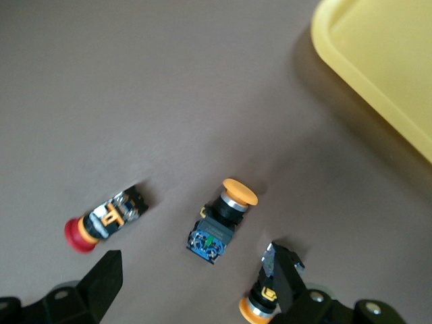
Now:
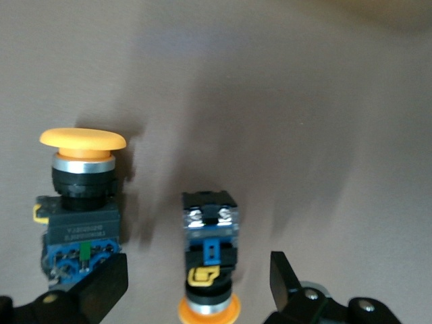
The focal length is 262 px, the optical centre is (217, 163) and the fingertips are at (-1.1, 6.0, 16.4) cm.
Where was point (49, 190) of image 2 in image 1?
[211, 202]
